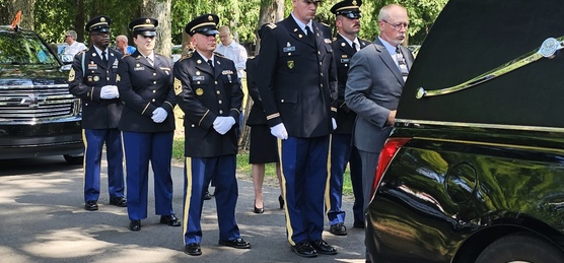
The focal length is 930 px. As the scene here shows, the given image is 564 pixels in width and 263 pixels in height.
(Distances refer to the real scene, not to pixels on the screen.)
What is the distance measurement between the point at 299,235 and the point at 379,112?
1.24 m

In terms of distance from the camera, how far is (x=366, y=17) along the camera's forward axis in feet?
163

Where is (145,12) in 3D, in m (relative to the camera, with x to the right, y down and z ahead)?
(-2.83, -2.46, 19.09)

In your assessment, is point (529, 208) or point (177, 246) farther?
point (177, 246)

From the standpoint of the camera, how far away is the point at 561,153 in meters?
3.86

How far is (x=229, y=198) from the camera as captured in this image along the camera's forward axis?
7.61 meters

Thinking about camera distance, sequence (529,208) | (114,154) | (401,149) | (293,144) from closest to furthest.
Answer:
(529,208) < (401,149) < (293,144) < (114,154)

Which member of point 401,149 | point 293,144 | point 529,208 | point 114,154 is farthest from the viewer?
point 114,154

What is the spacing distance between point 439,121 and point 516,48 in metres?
0.53

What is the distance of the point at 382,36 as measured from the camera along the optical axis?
6900 mm

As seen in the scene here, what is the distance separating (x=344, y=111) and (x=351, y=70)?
4.36 ft

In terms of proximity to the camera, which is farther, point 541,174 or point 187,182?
point 187,182

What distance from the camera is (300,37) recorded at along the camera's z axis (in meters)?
7.29

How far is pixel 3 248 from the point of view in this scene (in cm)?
773

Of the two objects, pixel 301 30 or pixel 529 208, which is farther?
pixel 301 30

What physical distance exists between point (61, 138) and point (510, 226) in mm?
9471

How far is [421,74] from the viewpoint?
15.6 ft

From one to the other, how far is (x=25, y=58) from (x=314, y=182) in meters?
7.80

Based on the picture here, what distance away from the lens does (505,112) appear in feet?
13.8

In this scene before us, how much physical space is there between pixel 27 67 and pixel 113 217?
4.98 meters

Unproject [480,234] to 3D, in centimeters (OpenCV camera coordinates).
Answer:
(89, 46, 422)

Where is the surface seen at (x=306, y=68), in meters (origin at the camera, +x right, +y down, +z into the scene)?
(0.19, -0.49, 7.28)

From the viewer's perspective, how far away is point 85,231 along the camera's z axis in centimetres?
846
